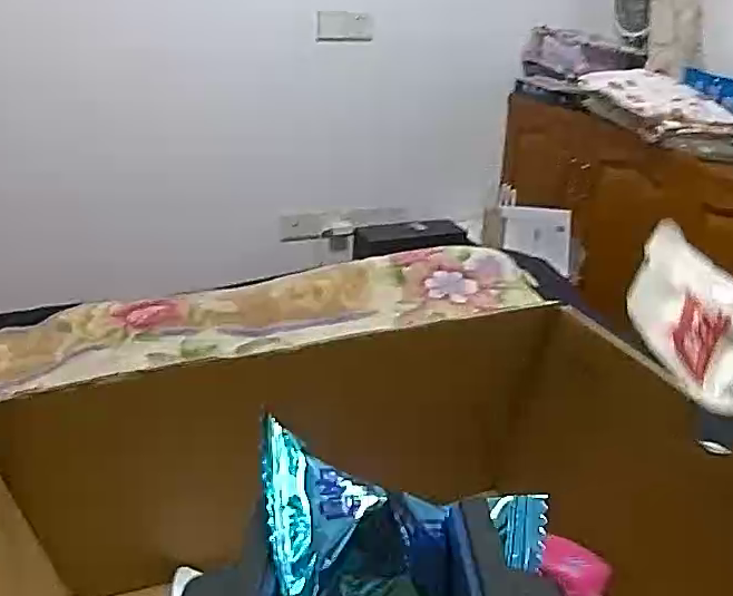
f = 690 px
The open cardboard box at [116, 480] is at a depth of 28.7 centimeters.
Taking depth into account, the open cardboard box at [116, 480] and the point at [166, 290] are 178.1 centimeters apart.
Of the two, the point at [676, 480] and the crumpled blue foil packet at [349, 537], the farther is the point at [676, 480].
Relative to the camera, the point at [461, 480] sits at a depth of 38.9 centimeters.
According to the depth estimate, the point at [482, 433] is 38.2 centimeters from the camera.
